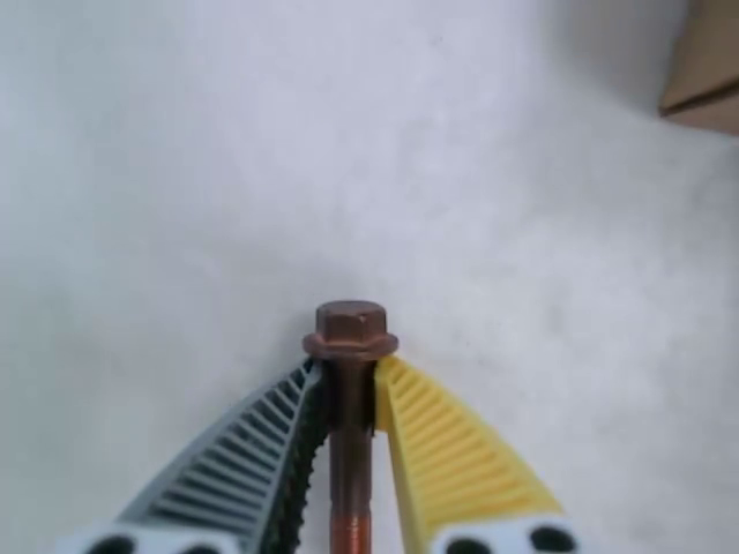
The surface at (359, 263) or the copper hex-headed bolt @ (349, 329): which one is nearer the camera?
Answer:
The copper hex-headed bolt @ (349, 329)
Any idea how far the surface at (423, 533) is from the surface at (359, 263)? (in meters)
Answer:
Approximately 0.082 meters
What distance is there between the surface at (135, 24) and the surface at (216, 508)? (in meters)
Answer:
Approximately 0.126 meters
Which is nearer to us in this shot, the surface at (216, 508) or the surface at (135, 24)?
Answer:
The surface at (216, 508)
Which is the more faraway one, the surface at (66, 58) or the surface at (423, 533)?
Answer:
The surface at (66, 58)
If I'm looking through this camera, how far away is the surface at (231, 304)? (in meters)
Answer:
Approximately 0.147 meters
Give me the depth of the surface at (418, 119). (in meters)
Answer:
Approximately 0.149 meters
